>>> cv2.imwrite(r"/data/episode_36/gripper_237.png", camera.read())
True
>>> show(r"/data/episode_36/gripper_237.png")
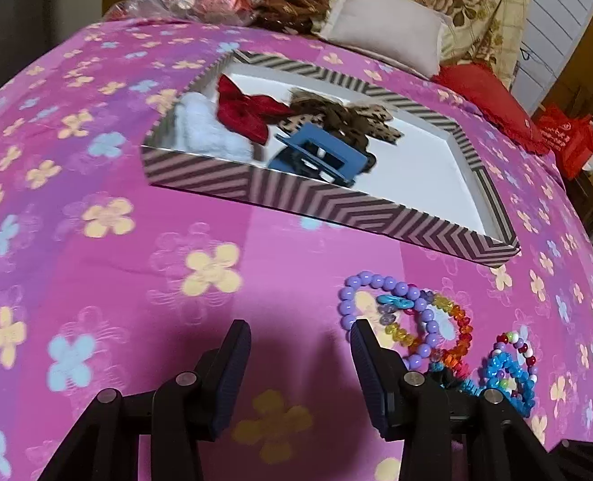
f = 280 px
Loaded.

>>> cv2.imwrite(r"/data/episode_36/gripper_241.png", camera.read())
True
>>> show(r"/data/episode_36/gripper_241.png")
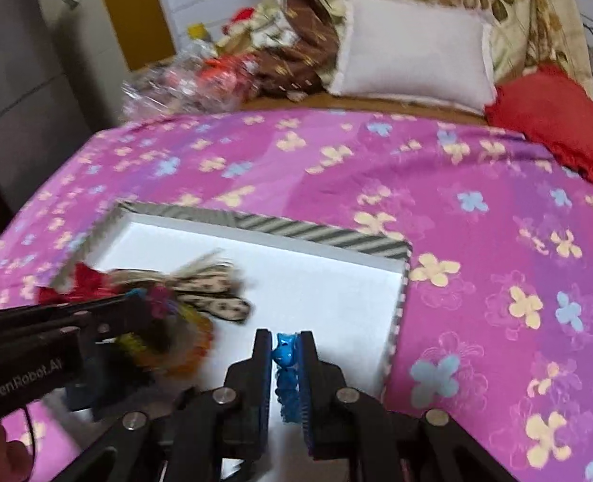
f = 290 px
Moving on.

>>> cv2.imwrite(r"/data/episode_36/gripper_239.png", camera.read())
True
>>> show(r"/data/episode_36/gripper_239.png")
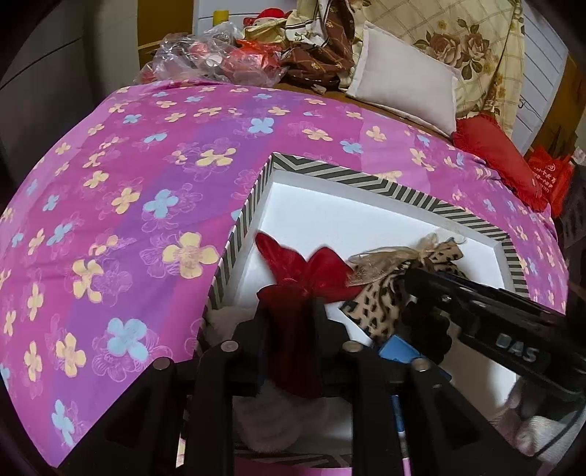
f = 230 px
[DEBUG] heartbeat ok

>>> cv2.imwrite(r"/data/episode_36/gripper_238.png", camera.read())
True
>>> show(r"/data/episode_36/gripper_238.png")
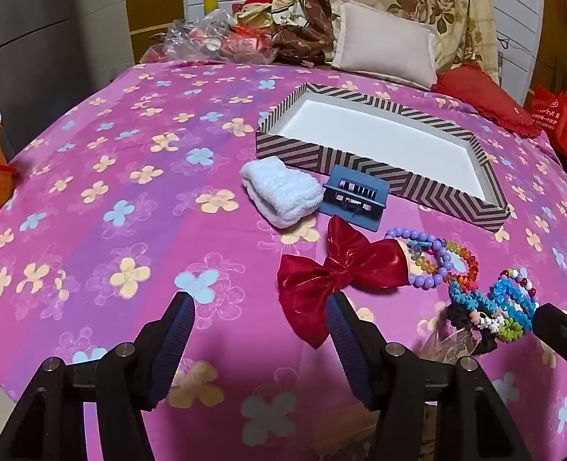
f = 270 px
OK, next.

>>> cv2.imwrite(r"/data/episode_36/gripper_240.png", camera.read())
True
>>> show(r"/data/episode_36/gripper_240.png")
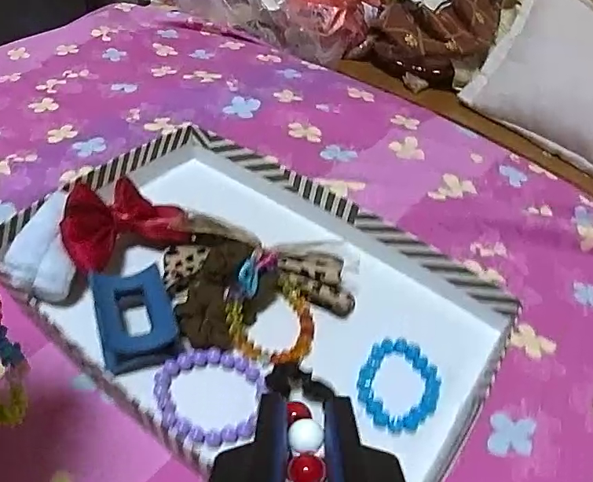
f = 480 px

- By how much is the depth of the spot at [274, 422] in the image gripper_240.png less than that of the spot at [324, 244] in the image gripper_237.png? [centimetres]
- 9.1 cm
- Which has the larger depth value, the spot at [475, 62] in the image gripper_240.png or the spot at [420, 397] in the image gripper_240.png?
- the spot at [475, 62] in the image gripper_240.png
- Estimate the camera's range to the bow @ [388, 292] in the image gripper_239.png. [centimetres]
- around 15.7 cm
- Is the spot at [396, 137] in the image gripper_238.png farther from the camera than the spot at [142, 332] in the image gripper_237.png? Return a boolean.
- true
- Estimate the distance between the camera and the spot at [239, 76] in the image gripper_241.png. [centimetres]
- around 69.7 cm
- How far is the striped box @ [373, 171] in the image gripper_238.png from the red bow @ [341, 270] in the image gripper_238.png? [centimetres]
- around 13.6 cm
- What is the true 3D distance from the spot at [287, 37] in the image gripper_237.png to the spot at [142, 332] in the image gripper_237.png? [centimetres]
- around 64.2 cm
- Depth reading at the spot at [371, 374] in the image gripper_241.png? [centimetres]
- around 16.9 cm
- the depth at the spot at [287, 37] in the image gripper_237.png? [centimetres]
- around 50.7 cm
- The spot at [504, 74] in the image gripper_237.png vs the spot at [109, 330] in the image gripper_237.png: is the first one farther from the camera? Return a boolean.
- true
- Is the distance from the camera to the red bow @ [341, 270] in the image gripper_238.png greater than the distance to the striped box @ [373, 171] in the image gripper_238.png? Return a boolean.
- false
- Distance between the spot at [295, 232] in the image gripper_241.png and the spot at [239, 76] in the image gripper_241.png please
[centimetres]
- around 65.9 cm
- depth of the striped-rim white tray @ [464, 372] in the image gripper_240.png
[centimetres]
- around 31.0 cm
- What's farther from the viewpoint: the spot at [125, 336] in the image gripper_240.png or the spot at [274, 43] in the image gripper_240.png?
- the spot at [274, 43] in the image gripper_240.png
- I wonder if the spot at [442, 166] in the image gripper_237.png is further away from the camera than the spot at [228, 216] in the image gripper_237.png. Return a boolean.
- true
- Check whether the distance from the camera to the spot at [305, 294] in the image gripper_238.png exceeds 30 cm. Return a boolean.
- false
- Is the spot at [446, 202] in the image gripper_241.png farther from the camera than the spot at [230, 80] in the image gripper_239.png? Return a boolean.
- false
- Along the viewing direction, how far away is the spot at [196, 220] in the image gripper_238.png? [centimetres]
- around 25.1 cm
